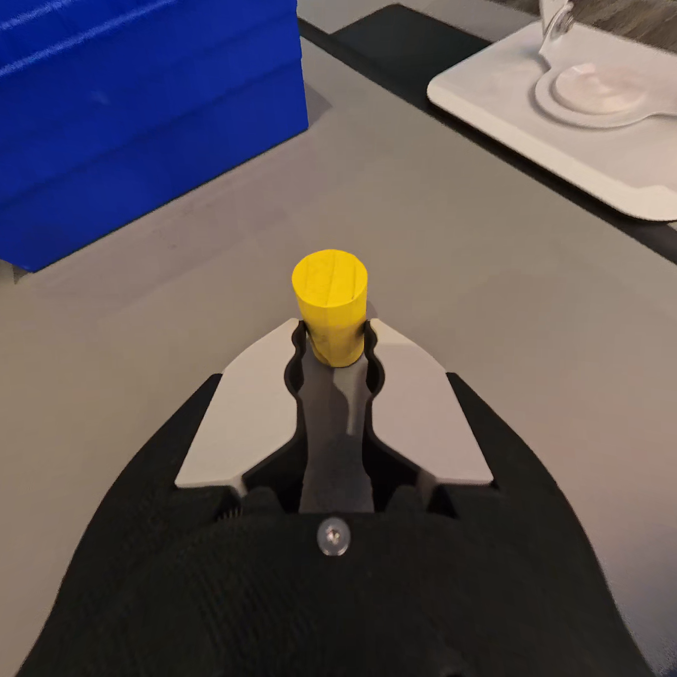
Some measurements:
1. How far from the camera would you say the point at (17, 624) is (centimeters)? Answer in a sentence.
The z-distance from the camera to the point at (17, 624) is 13.4 cm.
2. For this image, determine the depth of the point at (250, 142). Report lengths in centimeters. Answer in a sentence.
The estimated depth of the point at (250, 142) from the camera is 24.2 cm.
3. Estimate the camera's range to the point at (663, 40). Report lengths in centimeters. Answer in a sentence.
The point at (663, 40) is at a depth of 70.3 cm.
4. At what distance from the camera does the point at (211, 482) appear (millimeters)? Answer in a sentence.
Along the camera's viewing axis, the point at (211, 482) is 63 mm out.
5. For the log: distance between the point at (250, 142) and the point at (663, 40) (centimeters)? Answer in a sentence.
The estimated distance from the point at (663, 40) to the point at (250, 142) is 114.4 cm.
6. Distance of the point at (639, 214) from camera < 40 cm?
Yes.
